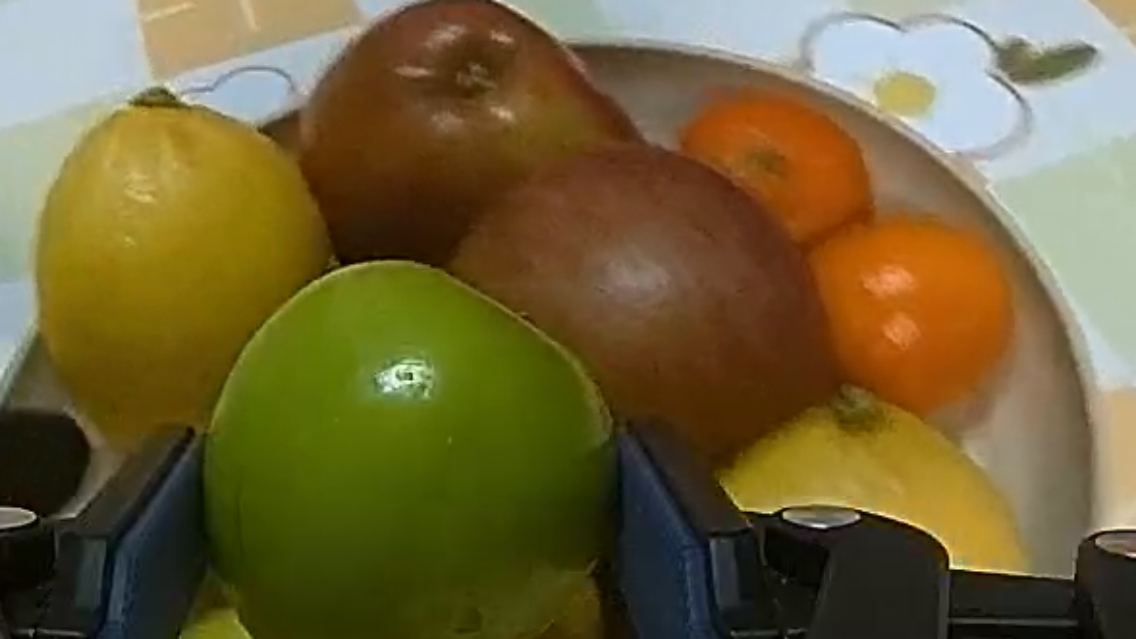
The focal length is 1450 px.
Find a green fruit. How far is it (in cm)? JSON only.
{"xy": [405, 452], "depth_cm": 12.4}
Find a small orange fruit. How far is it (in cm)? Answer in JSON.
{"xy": [920, 304], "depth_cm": 23.2}
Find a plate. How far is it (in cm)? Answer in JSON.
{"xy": [1028, 425], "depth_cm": 23.0}
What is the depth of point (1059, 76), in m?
0.310
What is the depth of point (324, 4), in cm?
37.8
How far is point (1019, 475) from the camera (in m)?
0.228
